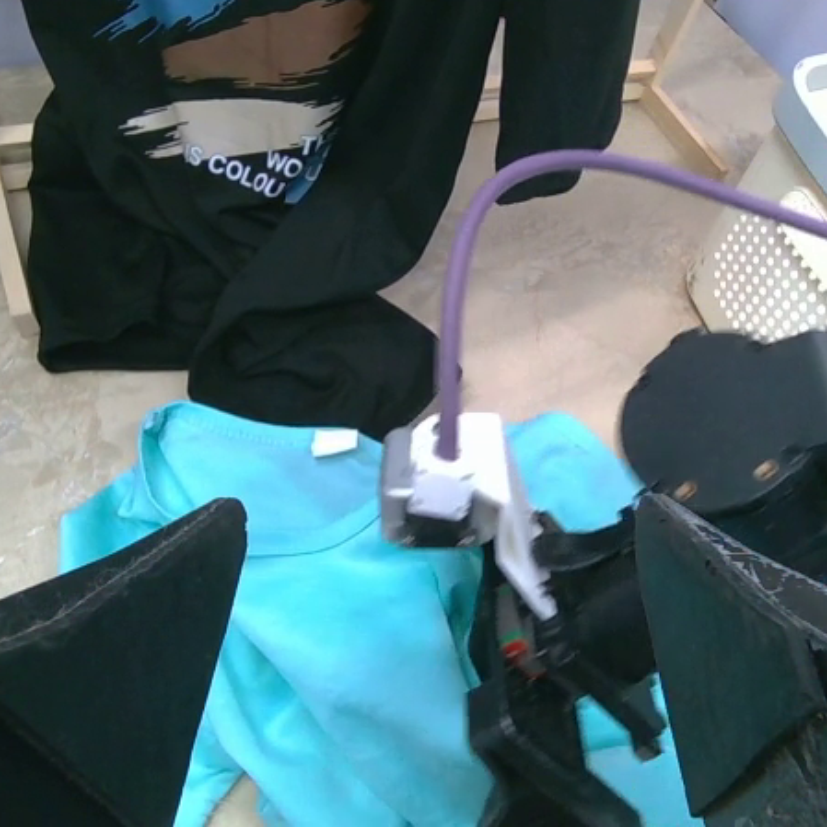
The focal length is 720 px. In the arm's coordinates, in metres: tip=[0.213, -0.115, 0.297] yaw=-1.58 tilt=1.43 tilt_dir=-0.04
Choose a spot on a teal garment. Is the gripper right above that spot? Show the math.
Teal garment: at (345, 675)
Where the gripper would land: (351, 720)
Error right in the image ~ -0.005 m
Error up in the image ~ 0.021 m
Image right, in the arm's axes = (cos(yaw), sin(yaw)) = (cos(-1.58), sin(-1.58)) = (-0.009, -1.000)
Image up, in the arm's axes = (-sin(yaw), cos(yaw)) = (1.000, -0.009)
Move = error right * image right + error up * image up = -0.005 * (-0.009, -1.000) + 0.021 * (1.000, -0.009) = (0.021, 0.005) m
New position = tip + move = (0.213, -0.115) + (0.021, 0.005) = (0.234, -0.110) m
Length of the move = sqrt(0.021**2 + 0.005**2) = 0.022 m
Lined up (within 0.02 m)? 0.022 >= 0.02, so no
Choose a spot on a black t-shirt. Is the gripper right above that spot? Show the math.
Black t-shirt: at (255, 118)
Where the gripper would land: (351, 720)
Error right in the image ~ -0.097 m
Error up in the image ~ 0.336 m
Image right, in the arm's axes = (cos(yaw), sin(yaw)) = (cos(-1.58), sin(-1.58)) = (-0.009, -1.000)
Image up, in the arm's axes = (-sin(yaw), cos(yaw)) = (1.000, -0.009)
Move = error right * image right + error up * image up = -0.097 * (-0.009, -1.000) + 0.336 * (1.000, -0.009) = (0.337, 0.094) m
New position = tip + move = (0.213, -0.115) + (0.337, 0.094) = (0.550, -0.021) m
Length of the move = sqrt(0.337**2 + 0.094**2) = 0.350 m
Lined up (within 0.02 m)? 0.350 >= 0.02, so no
